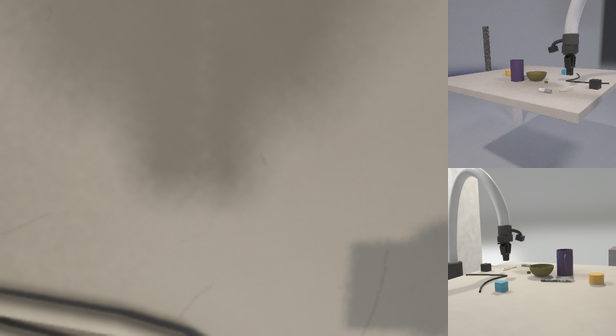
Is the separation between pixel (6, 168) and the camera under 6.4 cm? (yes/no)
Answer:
No
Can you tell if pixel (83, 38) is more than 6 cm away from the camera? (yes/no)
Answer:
Yes
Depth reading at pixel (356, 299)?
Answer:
The camera is 15.3 cm from pixel (356, 299).
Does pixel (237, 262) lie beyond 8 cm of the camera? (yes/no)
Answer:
Yes
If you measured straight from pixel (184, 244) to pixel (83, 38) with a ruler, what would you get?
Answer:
Around 4.9 cm.
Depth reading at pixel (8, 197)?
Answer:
I'd say 14.5 cm.
